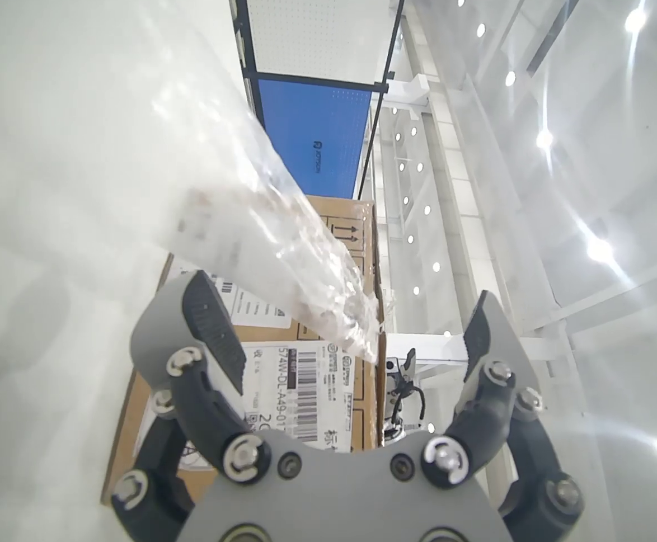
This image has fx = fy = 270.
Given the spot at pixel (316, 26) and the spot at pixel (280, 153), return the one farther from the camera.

spot at pixel (280, 153)

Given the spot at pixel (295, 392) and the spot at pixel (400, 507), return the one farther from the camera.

spot at pixel (295, 392)

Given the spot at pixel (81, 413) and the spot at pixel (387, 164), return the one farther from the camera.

spot at pixel (387, 164)

